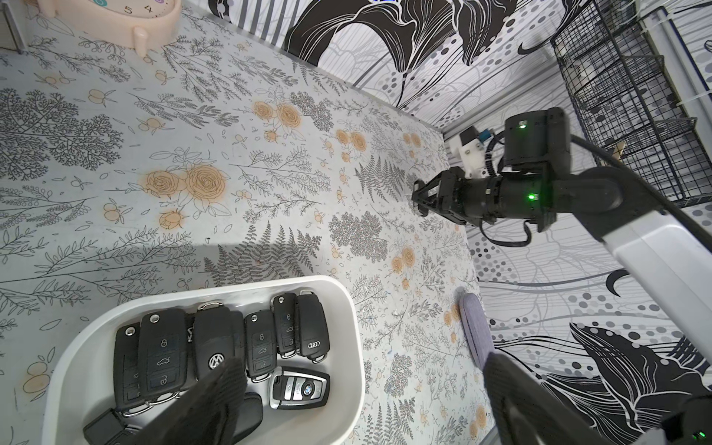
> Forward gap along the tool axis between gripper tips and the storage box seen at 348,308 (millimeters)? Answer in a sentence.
Only counting the approach direction, the storage box seen at 348,308 is forward of the fingertip plane by 177 millimeters.
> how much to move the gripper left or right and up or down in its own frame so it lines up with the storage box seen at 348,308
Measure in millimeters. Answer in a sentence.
Aligning the claw with the storage box seen at 348,308 in the end effector's frame takes 15 millimeters left and 146 millimeters down.
